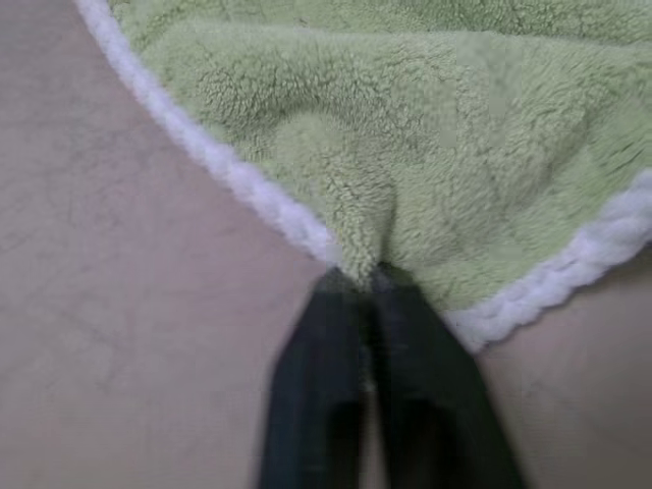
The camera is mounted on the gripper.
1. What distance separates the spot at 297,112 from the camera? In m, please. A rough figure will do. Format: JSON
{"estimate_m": 0.10}
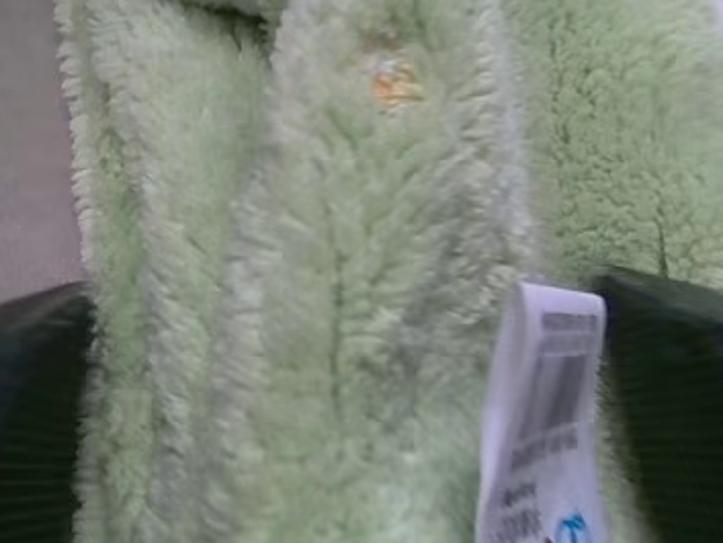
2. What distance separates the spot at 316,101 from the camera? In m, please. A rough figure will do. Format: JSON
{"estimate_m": 0.07}
